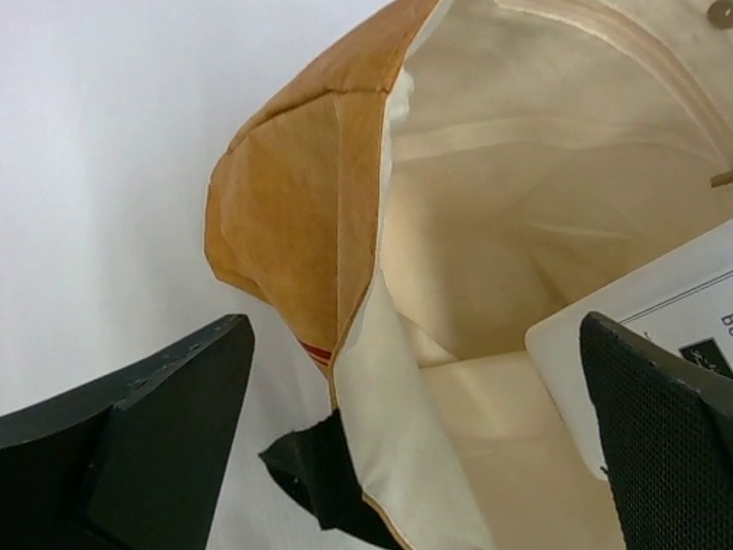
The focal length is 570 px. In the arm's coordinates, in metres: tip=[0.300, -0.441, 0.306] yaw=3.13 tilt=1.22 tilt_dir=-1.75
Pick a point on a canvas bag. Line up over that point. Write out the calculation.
Canvas bag: pixel (594, 89)
Where the gripper would land: (359, 351)
Error right in the image ≈ 0.137 m
Error up in the image ≈ 0.152 m
Image right, in the arm's axes = (cos(yaw), sin(yaw)) = (cos(3.13), sin(3.13)) = (-1.000, 0.012)
Image up, in the arm's axes = (-sin(yaw), cos(yaw)) = (-0.012, -1.000)
Move = error right × image right + error up × image up = 0.137 × (-1.000, 0.012) + 0.152 × (-0.012, -1.000) = (-0.139, -0.150) m
New position = tip + move = (0.300, -0.441) + (-0.139, -0.150) = (0.161, -0.591) m
Distance to move = √((-0.139)² + (-0.150)²) = 0.205 m
Lined up before moving (within 0.02 m)? 0.205 ≥ 0.02, so no
